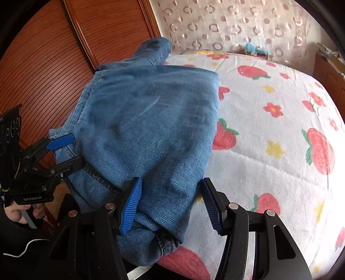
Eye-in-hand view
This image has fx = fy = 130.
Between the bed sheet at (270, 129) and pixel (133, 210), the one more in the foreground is pixel (133, 210).
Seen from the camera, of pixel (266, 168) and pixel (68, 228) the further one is pixel (266, 168).
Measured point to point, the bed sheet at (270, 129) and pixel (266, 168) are six centimetres apart.
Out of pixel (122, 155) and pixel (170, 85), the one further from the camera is pixel (170, 85).
